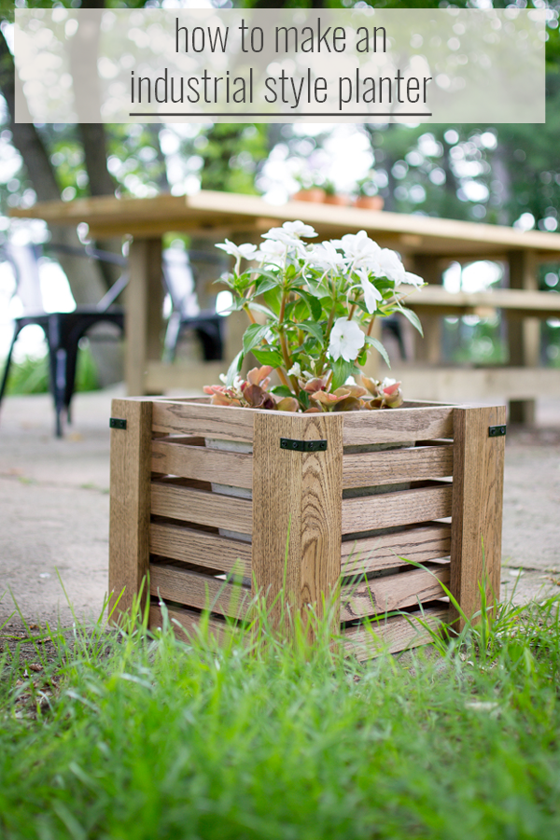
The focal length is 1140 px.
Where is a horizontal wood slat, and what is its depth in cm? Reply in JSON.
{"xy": [396, 509], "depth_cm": 165.7}
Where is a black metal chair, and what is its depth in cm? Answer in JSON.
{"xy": [189, 305], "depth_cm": 443.3}
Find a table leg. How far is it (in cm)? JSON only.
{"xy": [523, 331], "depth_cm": 437.3}
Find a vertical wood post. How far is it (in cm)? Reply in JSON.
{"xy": [130, 502], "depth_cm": 174.6}
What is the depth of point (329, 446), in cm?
154.7
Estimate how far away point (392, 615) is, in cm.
163.3
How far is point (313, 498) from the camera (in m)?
1.527
